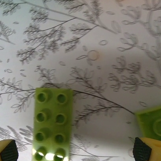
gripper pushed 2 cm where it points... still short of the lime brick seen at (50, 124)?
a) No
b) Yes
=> b) Yes
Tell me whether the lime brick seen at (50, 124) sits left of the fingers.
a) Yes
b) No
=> a) Yes
